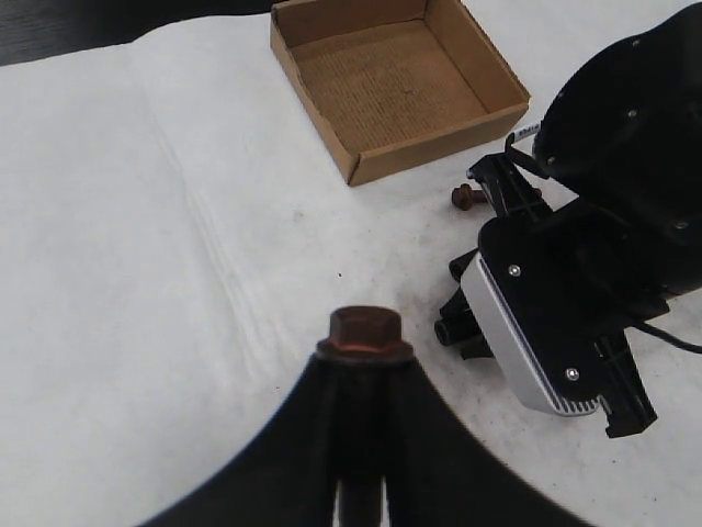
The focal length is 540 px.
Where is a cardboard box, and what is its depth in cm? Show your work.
Pixel: (395, 82)
Opposite edges: (300, 101), (488, 37)
Size in pixels = sqrt((488 - 300)^2 + (101 - 37)^2) = 199 px
Actual size: about 16.7 cm
Distance = focal length * actual size / size in pixels = 540 * 16.7 / 199 = 45.3 cm
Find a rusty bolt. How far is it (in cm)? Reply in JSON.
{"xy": [363, 332], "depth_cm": 10.8}
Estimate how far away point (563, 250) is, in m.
0.236
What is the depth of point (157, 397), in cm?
31.2
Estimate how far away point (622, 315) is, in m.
0.223
